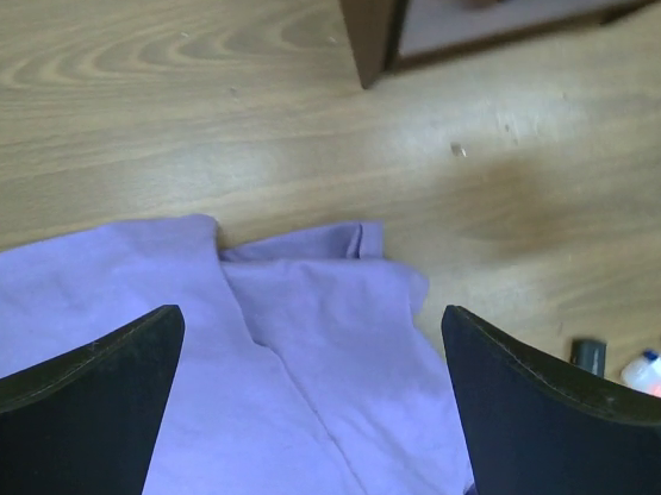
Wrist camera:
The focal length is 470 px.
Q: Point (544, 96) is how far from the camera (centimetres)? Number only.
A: 32.4
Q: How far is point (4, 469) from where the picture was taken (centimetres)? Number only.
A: 6.9
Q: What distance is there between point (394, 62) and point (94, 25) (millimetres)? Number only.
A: 178
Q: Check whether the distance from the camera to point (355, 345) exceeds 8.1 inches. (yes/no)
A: yes
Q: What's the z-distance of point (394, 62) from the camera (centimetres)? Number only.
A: 25.7
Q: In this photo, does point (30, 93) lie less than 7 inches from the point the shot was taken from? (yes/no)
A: no
